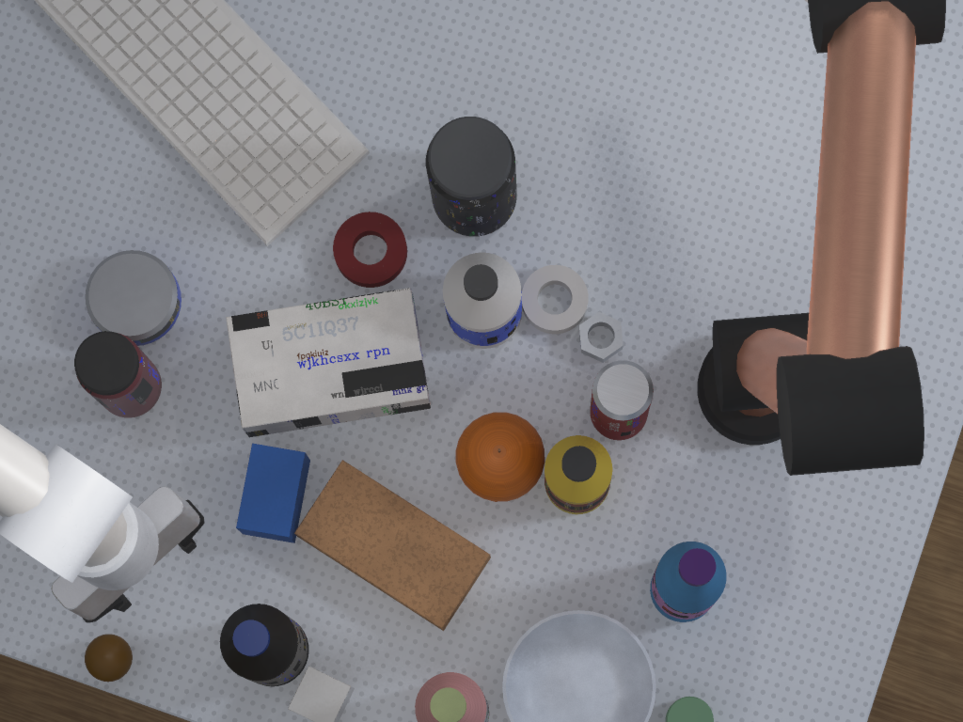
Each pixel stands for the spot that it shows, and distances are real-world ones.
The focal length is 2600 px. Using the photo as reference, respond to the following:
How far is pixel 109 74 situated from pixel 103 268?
19.1 cm

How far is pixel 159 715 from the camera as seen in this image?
3105 millimetres

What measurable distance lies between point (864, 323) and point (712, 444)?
2.217 ft

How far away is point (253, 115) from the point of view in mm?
2424

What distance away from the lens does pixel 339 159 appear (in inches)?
95.19

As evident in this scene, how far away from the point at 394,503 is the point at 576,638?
20.4cm

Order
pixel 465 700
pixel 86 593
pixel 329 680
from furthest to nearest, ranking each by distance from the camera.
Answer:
pixel 329 680
pixel 465 700
pixel 86 593

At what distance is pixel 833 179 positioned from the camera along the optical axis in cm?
176.4

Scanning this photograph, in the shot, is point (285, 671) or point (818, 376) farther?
point (285, 671)

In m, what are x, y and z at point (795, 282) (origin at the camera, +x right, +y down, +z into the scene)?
(0.290, -0.073, 2.402)

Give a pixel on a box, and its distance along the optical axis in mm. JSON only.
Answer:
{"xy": [327, 362], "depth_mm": 2337}

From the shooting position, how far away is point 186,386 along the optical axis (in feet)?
7.873

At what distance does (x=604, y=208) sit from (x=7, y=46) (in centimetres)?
58.5

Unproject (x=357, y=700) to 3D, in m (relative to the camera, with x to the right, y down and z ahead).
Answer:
(-0.112, 0.307, 2.348)

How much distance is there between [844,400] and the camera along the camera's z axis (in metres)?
1.682

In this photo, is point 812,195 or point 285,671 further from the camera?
point 812,195

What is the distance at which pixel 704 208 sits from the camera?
241.6cm

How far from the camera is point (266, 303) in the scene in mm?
2411
